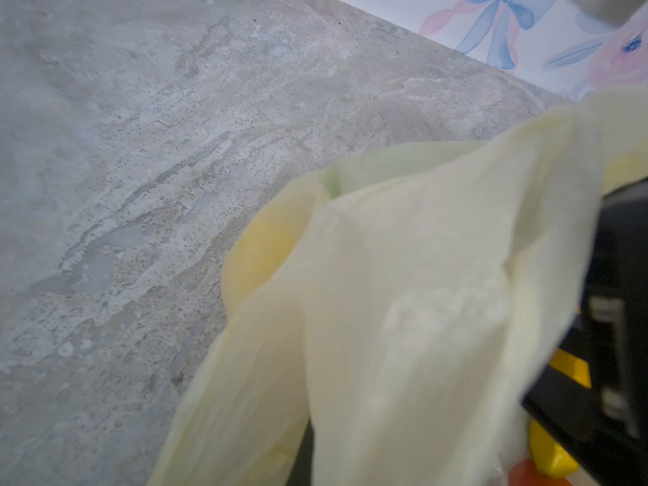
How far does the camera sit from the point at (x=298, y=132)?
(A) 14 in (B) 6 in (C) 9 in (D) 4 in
(C)
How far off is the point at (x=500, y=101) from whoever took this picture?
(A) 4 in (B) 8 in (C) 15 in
(C)
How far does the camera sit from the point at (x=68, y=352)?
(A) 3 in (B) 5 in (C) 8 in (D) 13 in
(B)
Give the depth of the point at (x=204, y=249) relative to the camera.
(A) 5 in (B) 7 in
(B)
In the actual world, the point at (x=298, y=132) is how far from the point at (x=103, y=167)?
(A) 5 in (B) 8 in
(A)
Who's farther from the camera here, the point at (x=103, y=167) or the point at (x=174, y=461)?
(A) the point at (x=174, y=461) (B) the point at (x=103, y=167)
(B)
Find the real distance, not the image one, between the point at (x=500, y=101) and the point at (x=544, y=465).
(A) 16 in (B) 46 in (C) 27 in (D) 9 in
(A)
